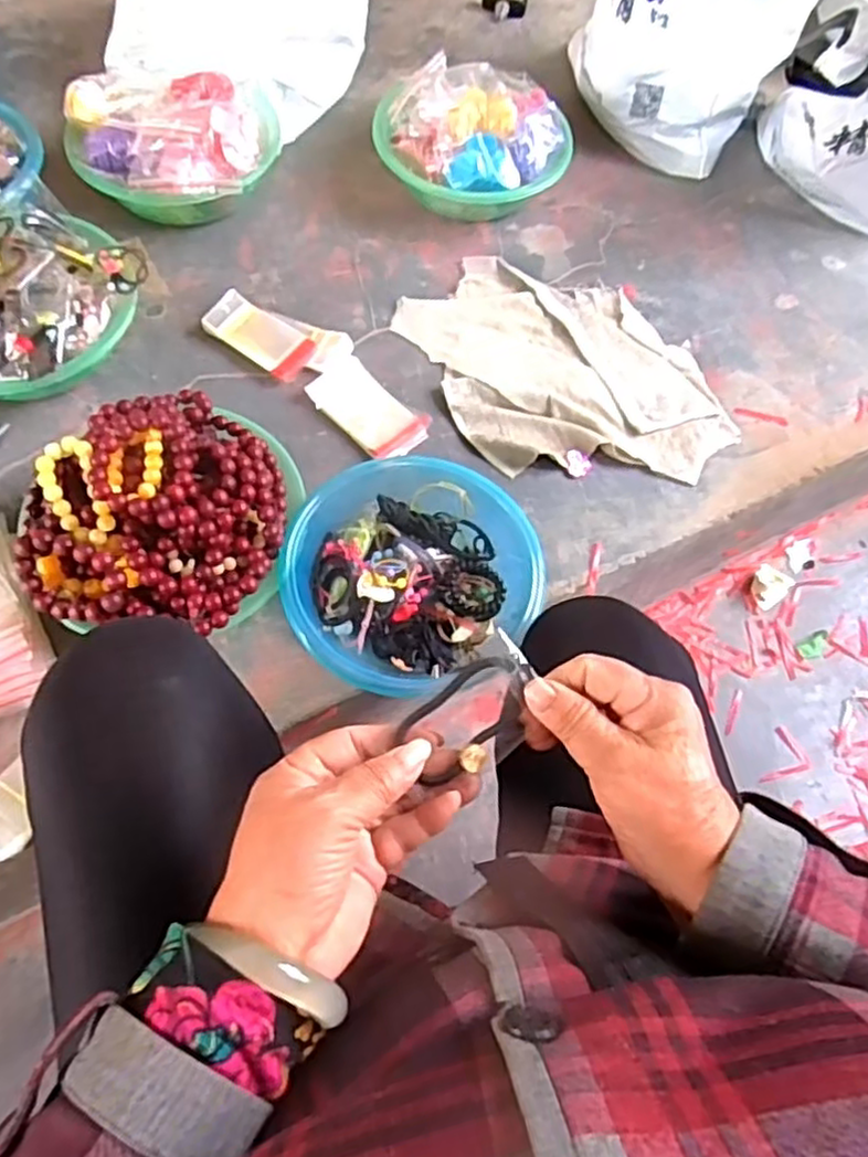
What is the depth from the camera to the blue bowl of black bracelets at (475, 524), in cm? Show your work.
Edge pixels: (277, 576), (546, 576)
True size across the view: about 24.5 cm
Size in the image = 546 - 277 = 269 px
Focal length: about 760 px
Depth = focal length * true size / size in the image = 760 * 24.5 / 269 = 69.2 cm
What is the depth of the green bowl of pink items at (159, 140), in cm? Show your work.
Edge pixels: (63, 147), (282, 147)
True size across the view: about 25.7 cm
Size in the image = 282 - 63 = 219 px
Depth = focal length * true size / size in the image = 760 * 25.7 / 219 = 89.2 cm
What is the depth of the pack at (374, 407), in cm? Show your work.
Edge pixels: (321, 372), (413, 450)
True size across the view: about 12.7 cm
Size in the image = sqrt((413 - 321)^2 + (450 - 372)^2) = 121 px
Depth = focal length * true size / size in the image = 760 * 12.7 / 121 = 79.8 cm
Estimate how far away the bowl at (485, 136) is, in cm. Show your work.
Edge pixels: (422, 65), (530, 200)
True size across the view: about 21.5 cm
Size in the image = sqrt((530 - 422)^2 + (200 - 65)^2) = 173 px
Depth = focal length * true size / size in the image = 760 * 21.5 / 173 = 94.5 cm
